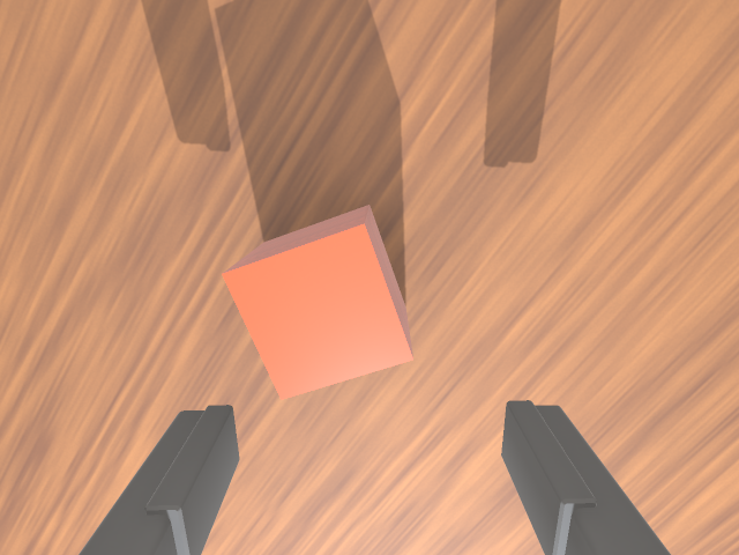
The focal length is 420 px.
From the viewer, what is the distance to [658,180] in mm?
125

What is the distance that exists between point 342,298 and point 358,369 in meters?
0.019

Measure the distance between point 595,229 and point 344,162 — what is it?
81 millimetres

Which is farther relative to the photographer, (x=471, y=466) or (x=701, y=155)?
(x=471, y=466)

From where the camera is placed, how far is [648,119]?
0.121 metres

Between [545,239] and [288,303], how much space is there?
0.274 ft

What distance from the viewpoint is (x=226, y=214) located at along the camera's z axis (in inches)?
5.22

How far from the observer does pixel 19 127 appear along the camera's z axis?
0.417 ft

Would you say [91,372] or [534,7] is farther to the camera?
[91,372]

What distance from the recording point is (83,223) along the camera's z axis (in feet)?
0.443

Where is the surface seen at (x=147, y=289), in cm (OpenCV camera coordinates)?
(-7.5, 0.4, 14.1)

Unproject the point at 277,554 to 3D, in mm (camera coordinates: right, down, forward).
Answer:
(-38, 115, 173)

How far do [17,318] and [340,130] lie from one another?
0.427 ft

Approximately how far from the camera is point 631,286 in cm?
13.5

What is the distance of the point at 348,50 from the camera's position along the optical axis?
4.65 inches

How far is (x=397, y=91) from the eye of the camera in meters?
0.121

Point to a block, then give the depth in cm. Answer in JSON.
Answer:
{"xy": [322, 304], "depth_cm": 10.1}
